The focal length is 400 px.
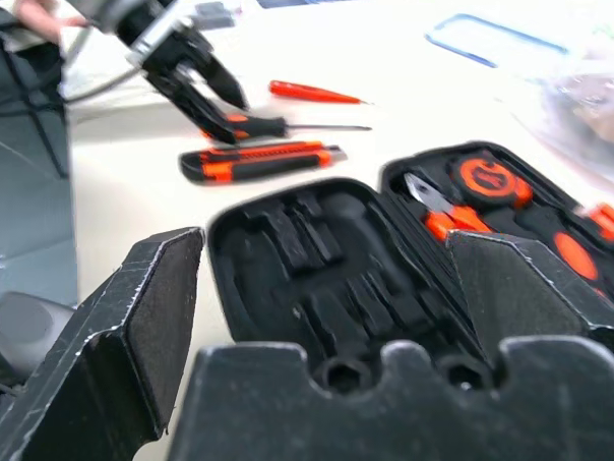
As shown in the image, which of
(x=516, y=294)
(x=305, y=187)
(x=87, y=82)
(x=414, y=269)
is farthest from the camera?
(x=87, y=82)

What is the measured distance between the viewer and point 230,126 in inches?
15.09

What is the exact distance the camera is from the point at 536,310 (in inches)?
2.66

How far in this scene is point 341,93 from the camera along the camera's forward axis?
1.549 ft

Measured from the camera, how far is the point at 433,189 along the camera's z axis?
335 mm

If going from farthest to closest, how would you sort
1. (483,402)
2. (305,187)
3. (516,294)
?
(305,187)
(516,294)
(483,402)

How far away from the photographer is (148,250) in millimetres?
74

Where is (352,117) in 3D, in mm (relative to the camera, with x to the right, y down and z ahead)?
(49, -123, 439)

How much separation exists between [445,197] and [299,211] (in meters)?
0.120

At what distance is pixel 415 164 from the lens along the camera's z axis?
1.158ft

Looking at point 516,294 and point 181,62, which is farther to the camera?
point 181,62

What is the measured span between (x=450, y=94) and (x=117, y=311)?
0.495 meters

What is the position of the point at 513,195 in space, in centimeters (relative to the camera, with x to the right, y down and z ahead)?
(16.9, -2.8, 33.1)

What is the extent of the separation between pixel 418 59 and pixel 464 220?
12.68 inches

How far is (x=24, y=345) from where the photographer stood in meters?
0.359

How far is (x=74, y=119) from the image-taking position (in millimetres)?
407

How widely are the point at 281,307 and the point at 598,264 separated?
0.227 meters

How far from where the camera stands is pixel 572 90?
38.1 centimetres

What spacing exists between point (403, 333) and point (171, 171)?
9.65 inches

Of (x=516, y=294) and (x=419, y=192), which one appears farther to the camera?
(x=419, y=192)

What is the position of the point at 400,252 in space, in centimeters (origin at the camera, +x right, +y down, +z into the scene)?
(6.6, 1.6, 28.8)

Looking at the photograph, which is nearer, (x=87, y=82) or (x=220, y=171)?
(x=220, y=171)

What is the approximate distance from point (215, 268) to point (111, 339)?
0.215m
